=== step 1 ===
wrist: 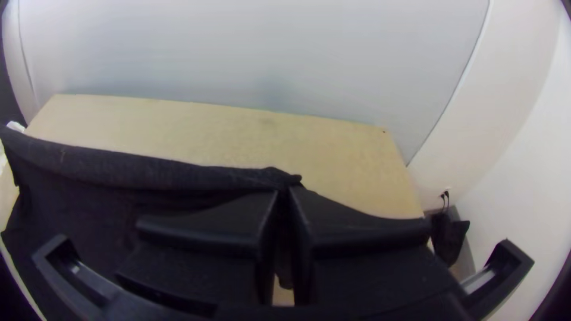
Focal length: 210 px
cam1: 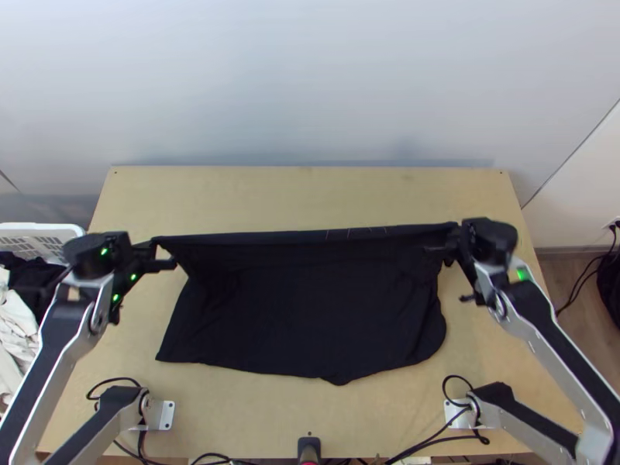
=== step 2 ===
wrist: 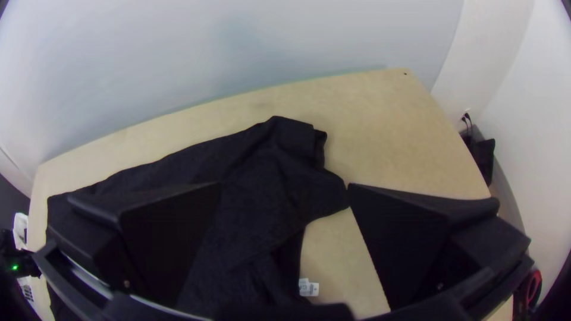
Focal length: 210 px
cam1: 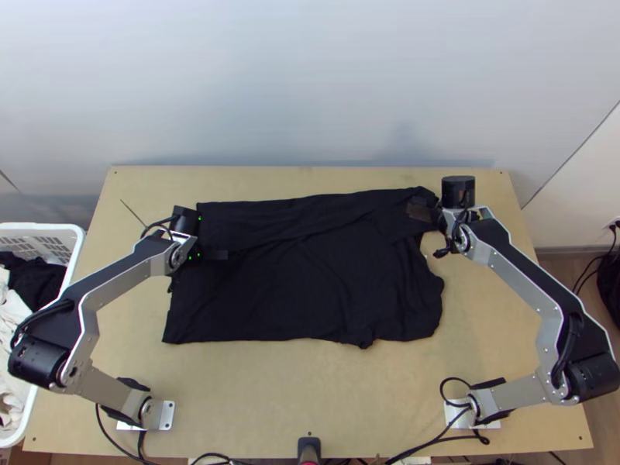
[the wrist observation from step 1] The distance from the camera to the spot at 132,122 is 36.9 centimetres.
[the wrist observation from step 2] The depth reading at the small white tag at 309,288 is 17.1 centimetres.
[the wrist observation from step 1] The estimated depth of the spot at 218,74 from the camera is 46.9 centimetres.
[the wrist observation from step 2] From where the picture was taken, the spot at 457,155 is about 23.8 centimetres away.
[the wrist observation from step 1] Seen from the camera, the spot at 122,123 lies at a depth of 36.2 centimetres.
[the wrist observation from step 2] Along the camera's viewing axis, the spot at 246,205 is 21.1 centimetres out.
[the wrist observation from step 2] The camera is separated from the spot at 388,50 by 42.2 centimetres.
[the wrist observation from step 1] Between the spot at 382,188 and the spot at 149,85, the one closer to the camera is the spot at 382,188.
